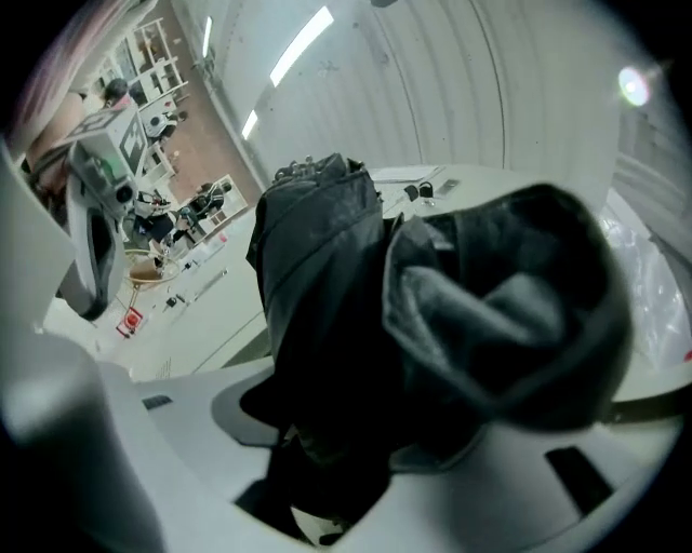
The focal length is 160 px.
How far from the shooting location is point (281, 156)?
9.441 feet

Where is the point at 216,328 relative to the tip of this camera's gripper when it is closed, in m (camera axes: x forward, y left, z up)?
(0.093, 0.184, -0.029)

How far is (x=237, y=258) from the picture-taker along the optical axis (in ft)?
1.211

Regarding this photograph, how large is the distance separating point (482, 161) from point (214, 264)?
179.4cm

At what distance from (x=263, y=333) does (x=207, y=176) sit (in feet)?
16.311

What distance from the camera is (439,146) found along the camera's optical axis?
108.9cm

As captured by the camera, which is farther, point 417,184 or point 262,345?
point 417,184

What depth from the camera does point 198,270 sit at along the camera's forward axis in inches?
18.16

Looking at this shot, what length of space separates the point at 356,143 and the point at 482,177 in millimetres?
1958

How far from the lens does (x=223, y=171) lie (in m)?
3.169

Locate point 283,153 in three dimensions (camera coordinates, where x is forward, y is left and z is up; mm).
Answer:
(2751, 1250, 2427)

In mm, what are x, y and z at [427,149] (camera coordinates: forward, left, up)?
(1188, -747, 1137)

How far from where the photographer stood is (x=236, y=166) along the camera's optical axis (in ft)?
10.971

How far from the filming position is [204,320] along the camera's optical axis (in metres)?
0.226

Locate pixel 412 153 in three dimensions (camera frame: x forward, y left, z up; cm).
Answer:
(132.3, -65.2, 117.5)

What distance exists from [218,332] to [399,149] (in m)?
1.933

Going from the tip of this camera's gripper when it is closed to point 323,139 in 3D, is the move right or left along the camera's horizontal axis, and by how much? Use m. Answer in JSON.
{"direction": "left", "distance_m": 0.299}

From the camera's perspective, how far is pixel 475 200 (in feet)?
0.670

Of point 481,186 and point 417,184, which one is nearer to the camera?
point 481,186

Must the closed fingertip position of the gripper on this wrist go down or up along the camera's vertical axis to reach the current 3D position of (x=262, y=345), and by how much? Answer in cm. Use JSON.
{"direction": "down", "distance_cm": 3.0}

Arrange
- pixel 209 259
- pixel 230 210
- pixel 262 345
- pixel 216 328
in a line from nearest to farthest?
pixel 262 345, pixel 216 328, pixel 209 259, pixel 230 210

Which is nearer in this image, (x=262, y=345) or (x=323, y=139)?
(x=262, y=345)

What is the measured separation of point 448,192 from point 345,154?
2.199 metres

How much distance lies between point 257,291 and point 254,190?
192.78 inches

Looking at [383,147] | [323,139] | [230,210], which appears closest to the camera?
[383,147]

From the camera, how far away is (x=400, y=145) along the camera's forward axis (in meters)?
1.336

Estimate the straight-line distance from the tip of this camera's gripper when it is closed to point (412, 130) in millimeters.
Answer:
1810
